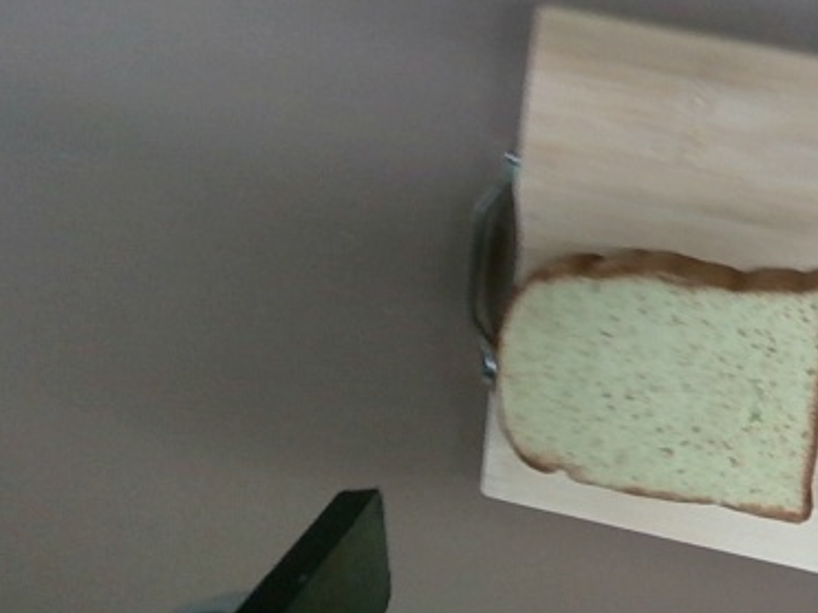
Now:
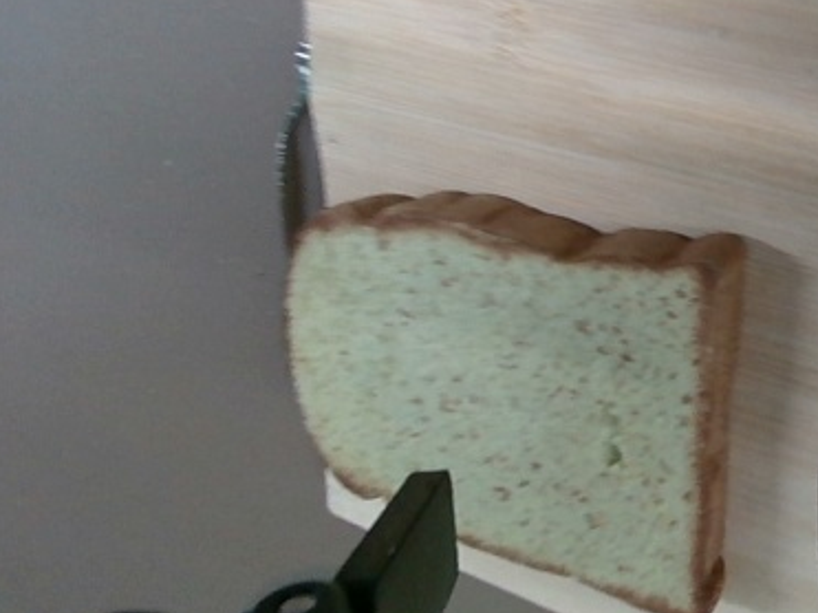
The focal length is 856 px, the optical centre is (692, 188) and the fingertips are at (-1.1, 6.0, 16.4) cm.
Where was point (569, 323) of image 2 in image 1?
[734, 331]
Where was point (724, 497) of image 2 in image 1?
out of view
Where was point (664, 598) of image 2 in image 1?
[781, 506]
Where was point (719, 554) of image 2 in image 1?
[814, 474]
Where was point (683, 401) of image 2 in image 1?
[808, 373]
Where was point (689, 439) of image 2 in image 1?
[809, 397]
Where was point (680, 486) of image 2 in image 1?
[800, 428]
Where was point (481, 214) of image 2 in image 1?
[669, 264]
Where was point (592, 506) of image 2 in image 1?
[735, 451]
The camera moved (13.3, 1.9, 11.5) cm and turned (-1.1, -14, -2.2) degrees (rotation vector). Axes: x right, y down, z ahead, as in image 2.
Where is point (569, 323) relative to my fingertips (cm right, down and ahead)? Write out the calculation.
In image 1: (734, 331)
Lens distortion: small
Corrected for the turn = (734, 331) rotated by (1.1, 14, 2.2) degrees = (944, 325)
Shift in x = 944 − 569 = 375 px
Pixels from centre = 944 − 692 = 252 px
Depth = (focal length × move right − pixels from centre × move ahead) ÷ shift = (856 × 13.3 − 252 × 11.5) ÷ 375 = (11384.8 − 2898) ÷ 375 = 8486.8 ÷ 375 = 22.6 cm
Right of the camera = (x − centre x) × depth ÷ focal length = (569 − 692) × 22.6 ÷ 856 = -3.2 cm
Down from the camera = (y − centre y) × depth ÷ focal length = (323 − 188) × 22.6 ÷ 856 = 3.6 cm
Offset = (right, down, depth) − fingertips = (-3.2, 3.6, 22.6) − (-1.1, 6.0, 16.4) = (-2.1, -2.4, 6.2) cm
Is that point where the fingertips would close? no
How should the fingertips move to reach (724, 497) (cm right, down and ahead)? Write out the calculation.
In image 1: out of view, so can't triangulate
Depth ≈ 24.0 cm
Right of the camera = (x − centre x) × depth ÷ focal length = (724 − 692) × 24.0 ÷ 856 = 0.9 cm
Down from the camera = (y − centre y) × depth ÷ focal length = (497 − 188) × 24.0 ÷ 856 = 8.7 cm
Offset = (right, down, depth) − fingertips = (0.9, 8.7, 24.0) − (-1.1, 6.0, 16.4) = (2.0, 2.7, 7.6) cm
Is that point where the fingertips would close? no
